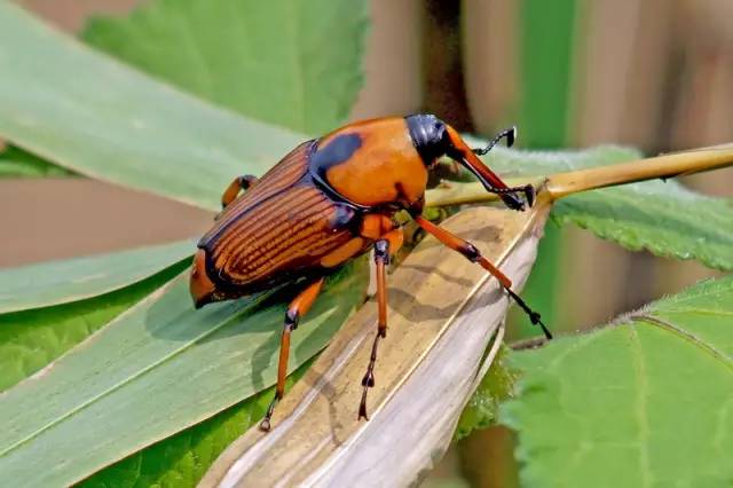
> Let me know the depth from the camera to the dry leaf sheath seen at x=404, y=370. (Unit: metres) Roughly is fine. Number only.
0.13
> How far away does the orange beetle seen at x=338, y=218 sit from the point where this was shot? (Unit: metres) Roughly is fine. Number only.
0.15
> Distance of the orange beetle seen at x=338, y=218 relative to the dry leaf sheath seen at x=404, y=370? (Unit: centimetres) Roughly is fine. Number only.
3
